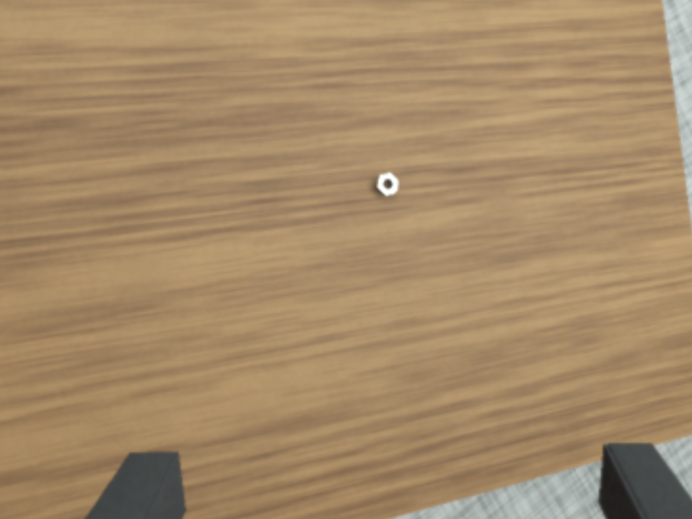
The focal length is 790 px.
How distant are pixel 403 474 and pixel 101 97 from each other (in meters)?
0.235

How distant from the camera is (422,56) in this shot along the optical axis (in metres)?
0.424

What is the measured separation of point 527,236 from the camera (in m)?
0.437

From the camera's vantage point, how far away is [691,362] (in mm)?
466

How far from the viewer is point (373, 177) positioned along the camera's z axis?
41.2 centimetres

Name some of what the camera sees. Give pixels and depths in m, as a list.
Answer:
- nut (392, 185): 0.411 m

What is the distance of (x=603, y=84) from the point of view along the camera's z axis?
0.457 metres

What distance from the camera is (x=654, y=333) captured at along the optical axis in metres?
0.459

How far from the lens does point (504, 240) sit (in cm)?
43.3

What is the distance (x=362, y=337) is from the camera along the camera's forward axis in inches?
15.96

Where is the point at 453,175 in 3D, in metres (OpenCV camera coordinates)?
(0.058, -0.045, 0.426)

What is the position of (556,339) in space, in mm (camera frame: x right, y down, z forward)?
(119, 45, 439)
